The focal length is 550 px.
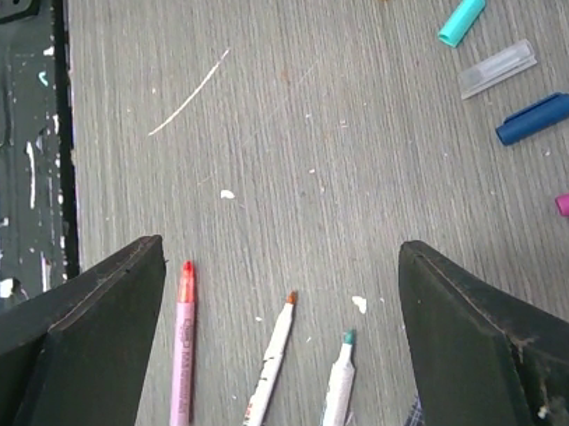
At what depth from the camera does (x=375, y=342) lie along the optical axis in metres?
0.313

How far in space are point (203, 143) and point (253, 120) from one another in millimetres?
37

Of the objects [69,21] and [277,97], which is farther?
[69,21]

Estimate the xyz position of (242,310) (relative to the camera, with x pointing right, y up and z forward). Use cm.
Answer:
(-2.6, -6.0, 34.0)

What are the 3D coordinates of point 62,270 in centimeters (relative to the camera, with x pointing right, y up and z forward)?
(-15.5, -4.0, 38.5)

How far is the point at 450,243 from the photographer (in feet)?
0.997

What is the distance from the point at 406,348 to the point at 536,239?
91 millimetres

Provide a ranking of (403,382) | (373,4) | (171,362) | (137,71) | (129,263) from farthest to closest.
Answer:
(137,71), (171,362), (373,4), (403,382), (129,263)

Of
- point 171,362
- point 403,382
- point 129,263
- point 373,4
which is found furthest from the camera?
point 171,362

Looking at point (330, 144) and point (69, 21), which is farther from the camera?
point (69, 21)

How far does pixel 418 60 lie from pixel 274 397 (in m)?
0.215

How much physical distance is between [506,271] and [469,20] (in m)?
0.141

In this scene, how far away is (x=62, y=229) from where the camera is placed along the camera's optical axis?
38.8 centimetres

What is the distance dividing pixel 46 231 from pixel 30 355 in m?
0.344

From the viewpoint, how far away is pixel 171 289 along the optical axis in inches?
14.04

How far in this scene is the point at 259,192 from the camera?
1.125 feet

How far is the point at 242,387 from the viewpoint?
336 millimetres

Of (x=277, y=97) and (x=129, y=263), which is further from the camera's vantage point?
(x=277, y=97)

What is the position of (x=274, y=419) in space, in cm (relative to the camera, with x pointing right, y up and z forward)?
(-0.6, -12.1, 32.8)

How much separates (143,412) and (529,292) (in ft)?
0.802

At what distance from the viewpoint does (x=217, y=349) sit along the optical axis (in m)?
0.343

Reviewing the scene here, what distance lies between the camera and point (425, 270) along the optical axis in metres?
0.122

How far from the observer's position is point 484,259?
0.297 metres
